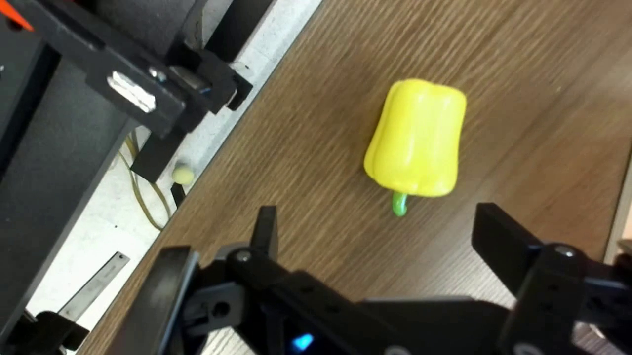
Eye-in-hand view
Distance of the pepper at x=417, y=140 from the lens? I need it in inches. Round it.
The camera is 8 inches from the pepper at x=417, y=140.

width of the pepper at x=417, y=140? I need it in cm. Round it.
I'd estimate 5 centimetres.

